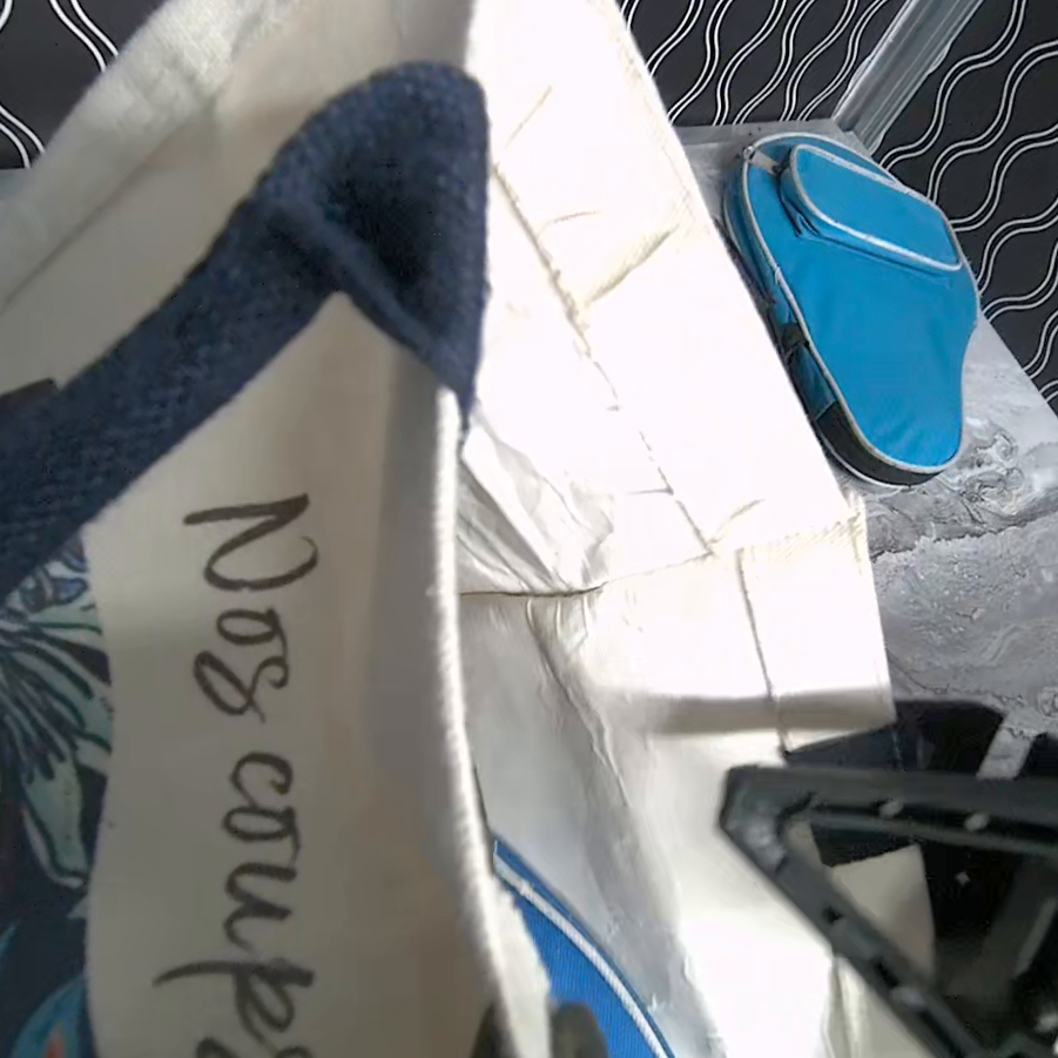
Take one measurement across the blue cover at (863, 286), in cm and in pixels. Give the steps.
Actual size ≈ 25.0 cm
Edge pixels: (794, 133), (944, 465)
Size in the image = √((944 − 794)² + (465 − 133)²) = 364 px
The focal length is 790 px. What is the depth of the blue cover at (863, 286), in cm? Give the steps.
Depth = focal length × actual size ÷ size in the image = 790 × 25.0 ÷ 364 = 54.3 cm
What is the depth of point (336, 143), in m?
0.077
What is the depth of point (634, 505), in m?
0.231
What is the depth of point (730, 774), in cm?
20.8
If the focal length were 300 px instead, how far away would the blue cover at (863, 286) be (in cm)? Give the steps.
Depth = focal length × actual size ÷ size in the image = 300 × 25.0 ÷ 364 = 20.6 cm
